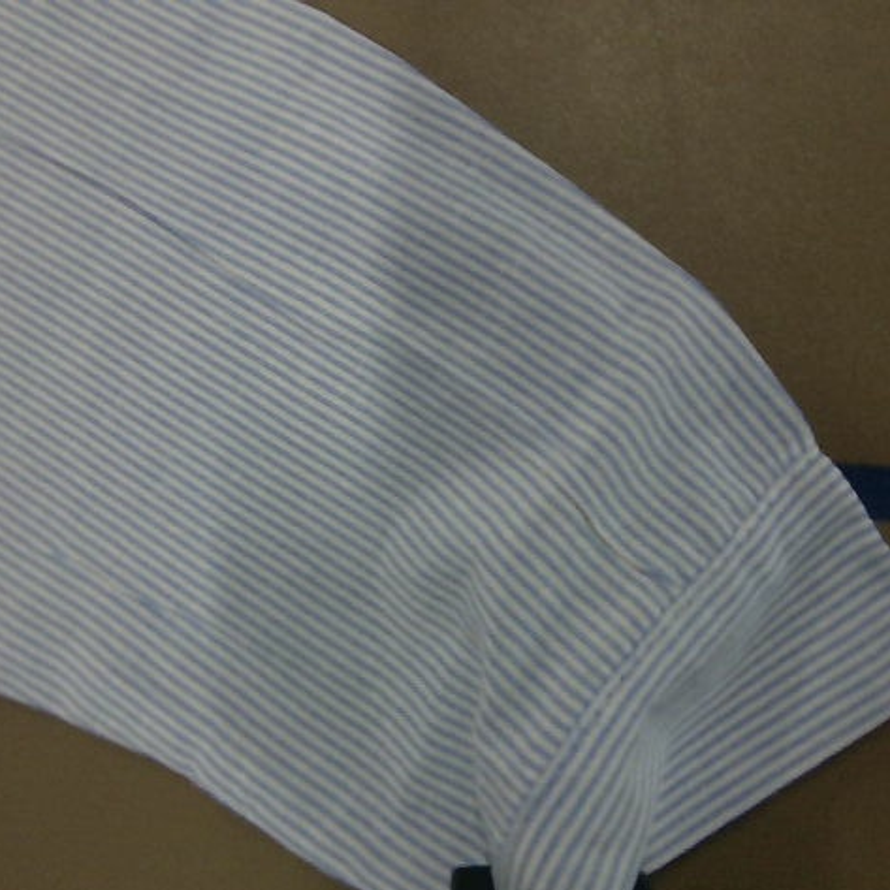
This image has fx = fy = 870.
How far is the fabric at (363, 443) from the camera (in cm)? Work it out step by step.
Actual size ≈ 13.5 cm
Endpoints: (197, 781), (512, 143)
Size in pixels = √((512 - 197)² + (781 - 143)²) = 712 px
Distance from the camera = focal length · actual size / size in pixels = 870 · 13.5 / 712 = 16.5 cm
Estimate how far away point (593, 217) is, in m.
0.160
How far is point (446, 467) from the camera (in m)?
0.163
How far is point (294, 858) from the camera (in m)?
0.166
